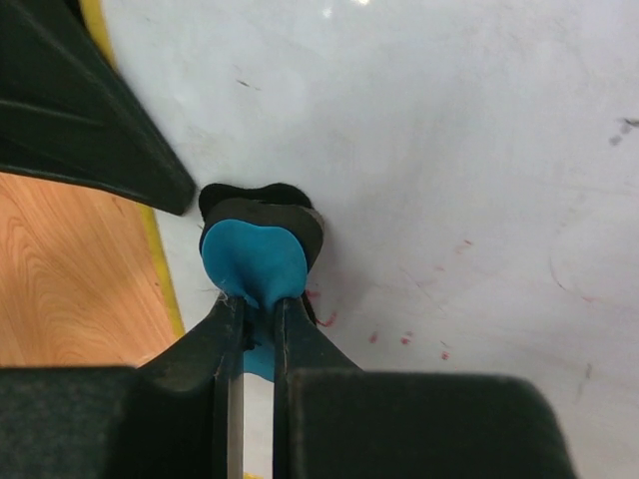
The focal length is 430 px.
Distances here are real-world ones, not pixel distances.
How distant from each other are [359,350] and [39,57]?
14.2 cm

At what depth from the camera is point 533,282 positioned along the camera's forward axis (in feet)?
0.441

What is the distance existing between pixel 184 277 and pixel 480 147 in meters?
0.111

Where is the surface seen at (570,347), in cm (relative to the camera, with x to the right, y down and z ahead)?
(8.1, 3.5, 14.6)

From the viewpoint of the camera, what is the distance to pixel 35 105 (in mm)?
114

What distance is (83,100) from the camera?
0.114 m

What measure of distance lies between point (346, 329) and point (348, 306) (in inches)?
0.47

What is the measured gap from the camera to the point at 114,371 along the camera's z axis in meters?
0.033

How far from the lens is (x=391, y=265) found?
0.461 ft

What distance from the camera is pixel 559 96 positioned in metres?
0.102

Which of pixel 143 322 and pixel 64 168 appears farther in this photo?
pixel 143 322

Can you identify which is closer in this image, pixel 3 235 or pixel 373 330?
pixel 373 330

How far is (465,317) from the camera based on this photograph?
14.8cm

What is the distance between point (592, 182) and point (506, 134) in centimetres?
2.5

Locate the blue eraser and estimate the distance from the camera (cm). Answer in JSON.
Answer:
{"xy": [254, 261], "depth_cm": 11.9}

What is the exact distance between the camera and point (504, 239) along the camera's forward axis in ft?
0.417

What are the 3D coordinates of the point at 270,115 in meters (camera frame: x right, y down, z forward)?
(-0.014, -0.034, 0.117)

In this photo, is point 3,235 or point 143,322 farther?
point 3,235
